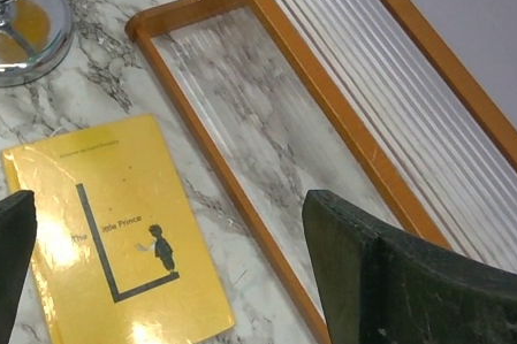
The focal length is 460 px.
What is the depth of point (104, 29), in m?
0.502
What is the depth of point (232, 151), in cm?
47.6
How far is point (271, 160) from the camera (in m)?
0.482
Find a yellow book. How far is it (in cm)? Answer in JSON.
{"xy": [128, 283], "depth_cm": 38.4}
